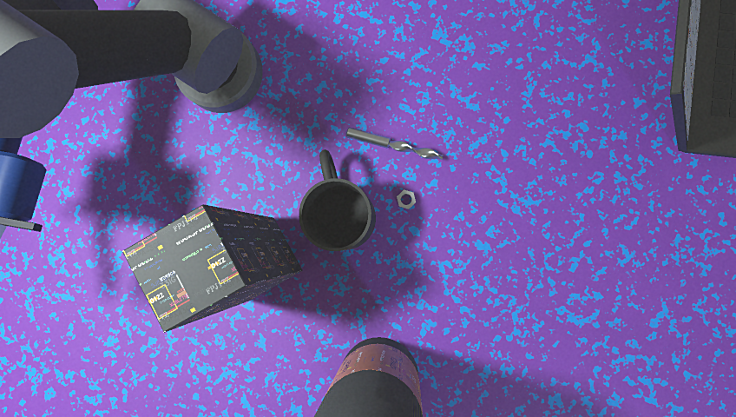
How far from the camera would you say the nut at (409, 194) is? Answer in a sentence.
The nut at (409, 194) sits about 23.6 inches away.
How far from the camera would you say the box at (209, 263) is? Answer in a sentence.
The box at (209, 263) sits about 15.7 inches away.
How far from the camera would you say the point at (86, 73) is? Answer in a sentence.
The point at (86, 73) sits about 15.3 inches away.
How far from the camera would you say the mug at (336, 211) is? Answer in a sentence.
The mug at (336, 211) sits about 24.1 inches away.
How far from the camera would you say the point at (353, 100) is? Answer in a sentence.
The point at (353, 100) sits about 24.5 inches away.
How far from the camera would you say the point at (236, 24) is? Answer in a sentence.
The point at (236, 24) sits about 25.1 inches away.
